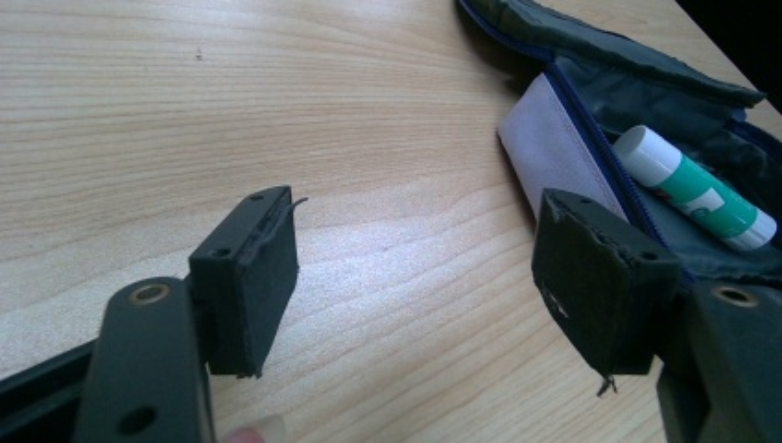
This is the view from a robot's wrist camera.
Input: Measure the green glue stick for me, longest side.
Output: Approx. 9.9 centimeters.
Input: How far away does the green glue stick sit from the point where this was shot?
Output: Approx. 21.6 centimeters.
